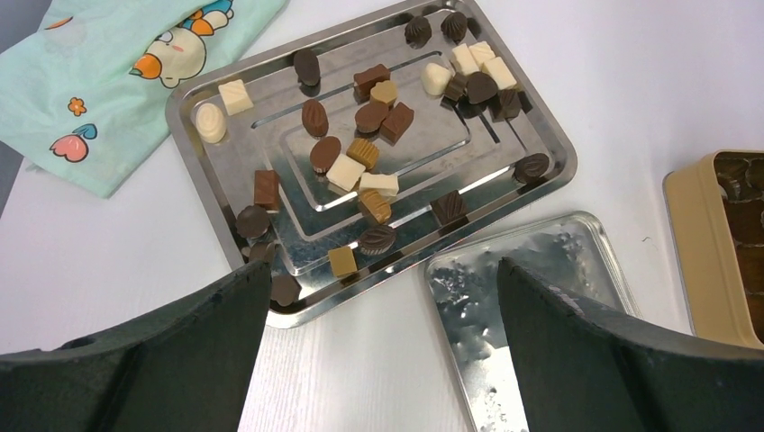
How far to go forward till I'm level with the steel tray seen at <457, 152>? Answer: 22 centimeters
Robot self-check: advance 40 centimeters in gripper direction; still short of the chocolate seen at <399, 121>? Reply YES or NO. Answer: NO
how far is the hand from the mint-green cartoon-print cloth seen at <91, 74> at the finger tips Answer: 36 centimeters
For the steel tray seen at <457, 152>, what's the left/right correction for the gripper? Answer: Right by 7 centimeters
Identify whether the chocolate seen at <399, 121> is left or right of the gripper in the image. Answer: Right
